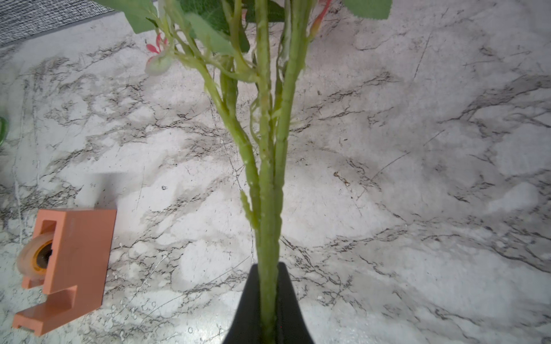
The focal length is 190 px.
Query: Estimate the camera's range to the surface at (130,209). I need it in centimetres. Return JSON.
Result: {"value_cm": 26.1}
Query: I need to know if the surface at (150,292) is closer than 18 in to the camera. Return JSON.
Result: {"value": true}
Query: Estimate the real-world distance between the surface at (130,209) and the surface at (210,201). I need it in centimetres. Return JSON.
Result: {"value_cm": 12.1}
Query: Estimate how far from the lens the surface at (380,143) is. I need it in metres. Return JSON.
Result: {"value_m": 0.202}
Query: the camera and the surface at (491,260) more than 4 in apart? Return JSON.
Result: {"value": true}
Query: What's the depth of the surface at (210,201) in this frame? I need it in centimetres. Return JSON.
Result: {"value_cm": 23.6}
